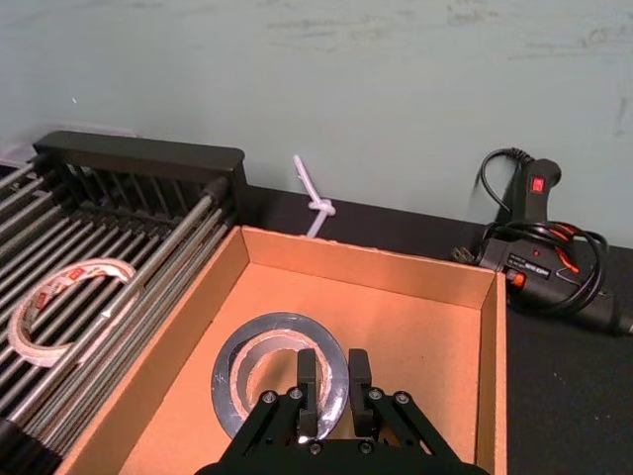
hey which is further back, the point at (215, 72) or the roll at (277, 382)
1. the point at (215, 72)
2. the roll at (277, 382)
1
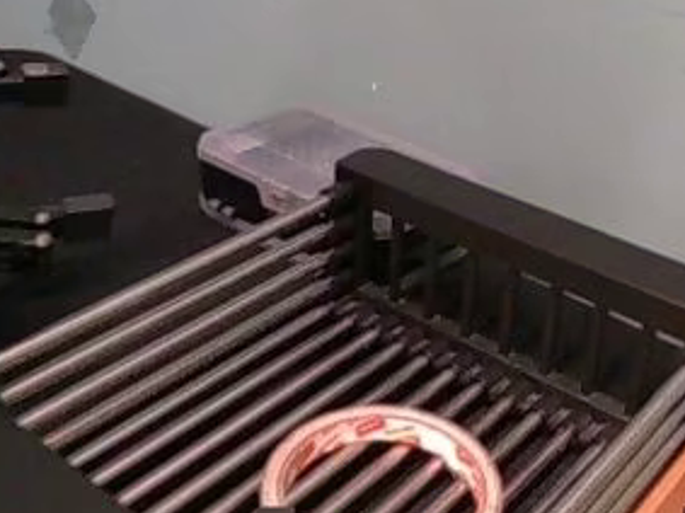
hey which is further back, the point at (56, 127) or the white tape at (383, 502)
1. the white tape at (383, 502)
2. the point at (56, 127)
2
